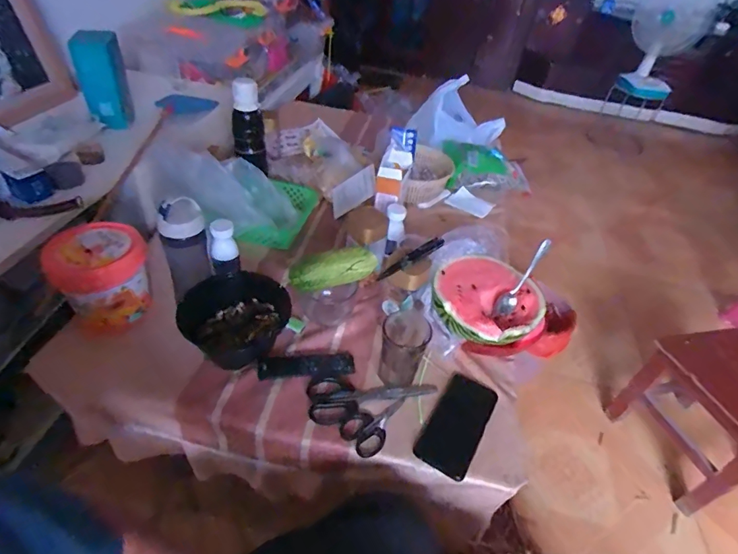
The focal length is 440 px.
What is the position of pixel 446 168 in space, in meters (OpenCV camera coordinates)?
(0.206, -0.289, 1.164)

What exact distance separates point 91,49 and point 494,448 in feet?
3.517

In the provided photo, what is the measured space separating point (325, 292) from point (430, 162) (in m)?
0.566

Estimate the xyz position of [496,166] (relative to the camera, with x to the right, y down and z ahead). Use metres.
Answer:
(0.338, -0.292, 1.158)

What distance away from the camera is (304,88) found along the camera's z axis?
189.7 cm

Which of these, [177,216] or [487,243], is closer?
[177,216]

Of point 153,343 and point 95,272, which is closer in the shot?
point 95,272

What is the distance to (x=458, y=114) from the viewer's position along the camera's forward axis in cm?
127.0

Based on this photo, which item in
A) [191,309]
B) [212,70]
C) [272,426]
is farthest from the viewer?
[212,70]

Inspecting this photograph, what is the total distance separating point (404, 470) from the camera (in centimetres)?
60.0

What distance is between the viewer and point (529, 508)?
3.381ft

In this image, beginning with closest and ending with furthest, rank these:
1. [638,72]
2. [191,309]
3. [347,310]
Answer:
[191,309]
[347,310]
[638,72]

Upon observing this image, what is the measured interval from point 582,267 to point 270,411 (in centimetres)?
137.2

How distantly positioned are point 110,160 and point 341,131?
696 millimetres

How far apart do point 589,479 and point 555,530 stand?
6.49 inches

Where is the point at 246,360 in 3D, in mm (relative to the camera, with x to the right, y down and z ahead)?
(-191, 130, 689)

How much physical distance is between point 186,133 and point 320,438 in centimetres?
83.8

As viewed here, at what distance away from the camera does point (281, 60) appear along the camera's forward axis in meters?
1.787

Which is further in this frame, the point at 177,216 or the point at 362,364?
the point at 362,364

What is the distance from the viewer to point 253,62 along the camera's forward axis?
4.602 feet

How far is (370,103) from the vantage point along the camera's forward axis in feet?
7.426

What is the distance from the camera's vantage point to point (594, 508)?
995 mm

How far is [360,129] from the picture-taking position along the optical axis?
1.374 meters
